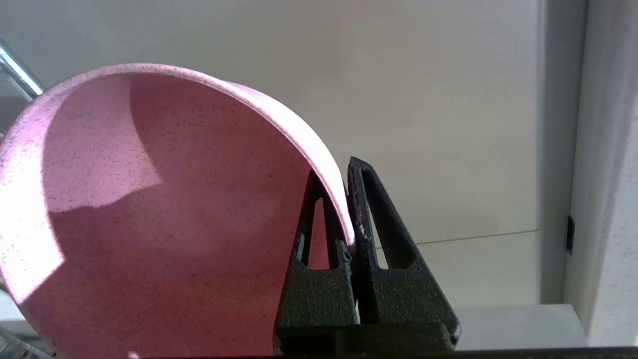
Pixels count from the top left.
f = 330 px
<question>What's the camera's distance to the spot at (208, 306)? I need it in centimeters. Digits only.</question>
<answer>17.4</answer>
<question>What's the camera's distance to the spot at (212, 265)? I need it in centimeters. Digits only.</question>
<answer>17.9</answer>
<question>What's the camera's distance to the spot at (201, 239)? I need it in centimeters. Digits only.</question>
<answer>17.9</answer>
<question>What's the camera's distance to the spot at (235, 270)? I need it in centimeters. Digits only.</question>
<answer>17.8</answer>
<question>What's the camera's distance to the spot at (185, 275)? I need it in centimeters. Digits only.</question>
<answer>17.7</answer>
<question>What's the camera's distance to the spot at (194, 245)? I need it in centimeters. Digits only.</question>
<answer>17.9</answer>
